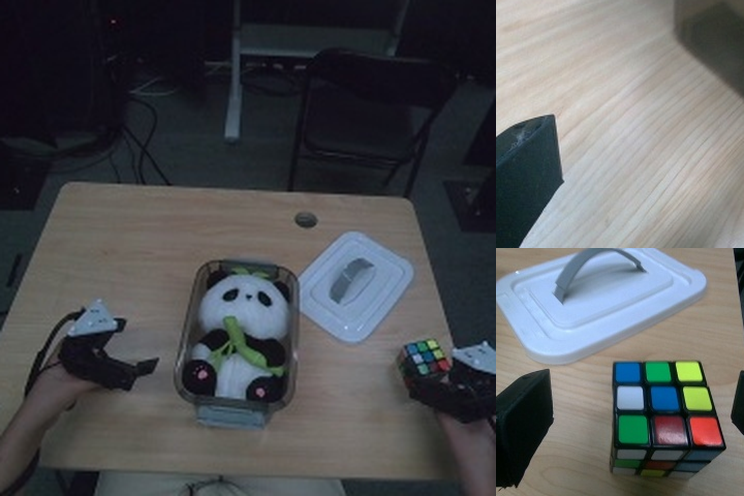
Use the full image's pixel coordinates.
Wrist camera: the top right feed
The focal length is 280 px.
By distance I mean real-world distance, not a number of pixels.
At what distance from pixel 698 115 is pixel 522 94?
114 mm

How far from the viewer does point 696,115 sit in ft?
0.584

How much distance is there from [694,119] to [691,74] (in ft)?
0.130

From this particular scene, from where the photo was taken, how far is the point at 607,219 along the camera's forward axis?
0.481 ft

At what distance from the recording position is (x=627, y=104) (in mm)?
185

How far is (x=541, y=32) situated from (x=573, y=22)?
0.026 m

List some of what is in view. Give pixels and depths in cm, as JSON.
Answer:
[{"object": "bench", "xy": [610, 156], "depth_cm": 16.5}]

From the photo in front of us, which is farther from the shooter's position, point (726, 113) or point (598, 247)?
point (726, 113)

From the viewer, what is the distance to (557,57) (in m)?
0.209

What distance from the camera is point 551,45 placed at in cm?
21.6

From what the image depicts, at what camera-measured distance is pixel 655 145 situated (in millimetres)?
168

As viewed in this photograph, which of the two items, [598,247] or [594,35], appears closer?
[598,247]

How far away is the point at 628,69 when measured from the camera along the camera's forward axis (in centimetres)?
20.2

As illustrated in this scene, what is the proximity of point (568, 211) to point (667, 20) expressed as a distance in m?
0.168

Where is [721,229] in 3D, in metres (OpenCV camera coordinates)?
(0.053, 0.055, 0.140)

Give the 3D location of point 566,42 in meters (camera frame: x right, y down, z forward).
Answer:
(-0.039, -0.062, 0.218)

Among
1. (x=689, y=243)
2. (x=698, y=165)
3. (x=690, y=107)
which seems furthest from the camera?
(x=690, y=107)

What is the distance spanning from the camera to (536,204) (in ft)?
0.263
